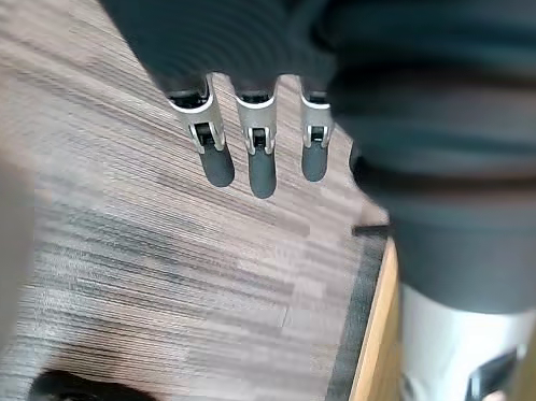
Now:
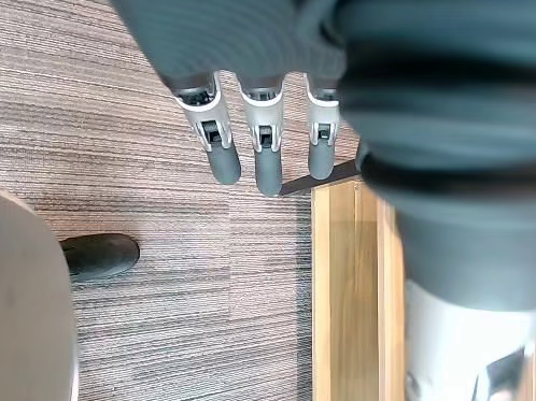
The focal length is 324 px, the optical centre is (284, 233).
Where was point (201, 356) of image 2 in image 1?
[246, 360]
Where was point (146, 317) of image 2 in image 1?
[216, 307]
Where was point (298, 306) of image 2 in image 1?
[342, 345]
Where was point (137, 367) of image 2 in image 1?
[192, 351]
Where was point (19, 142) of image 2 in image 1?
[174, 128]
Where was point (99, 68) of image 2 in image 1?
hidden
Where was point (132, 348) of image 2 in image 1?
[195, 332]
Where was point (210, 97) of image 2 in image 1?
on the gripper
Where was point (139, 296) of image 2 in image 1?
[216, 286]
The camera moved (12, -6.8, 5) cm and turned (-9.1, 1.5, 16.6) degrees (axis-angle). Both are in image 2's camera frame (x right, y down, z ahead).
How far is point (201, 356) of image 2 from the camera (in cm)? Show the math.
Same point in image 1: (246, 360)
Lens distortion: small
Corrected for the turn = (246, 360) rotated by (9.1, -1.5, -16.6) degrees = (269, 311)
Parallax in x = 269 - 201 = 68 px
Pixels from centre = 269 - 284 = -15 px
Depth = (focal length * move right - pixels from centre * move ahead) / parallax = (324 * 12 - (-15) * 5) / 68 = (3888 - (-75)) / 68 = 3963 / 68 = 58.3 cm
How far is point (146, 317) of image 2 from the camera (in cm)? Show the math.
Same point in image 1: (216, 307)
Lens distortion: small
Corrected for the turn = (216, 307) rotated by (9.1, -1.5, -16.6) degrees = (225, 272)
Parallax in x = 225 - 146 = 79 px
Pixels from centre = 225 - 284 = -59 px
Depth = (focal length * move right - pixels from centre * move ahead) / parallax = (324 * 12 - (-59) * 5) / 79 = (3888 - (-295)) / 79 = 4183 / 79 = 52.9 cm
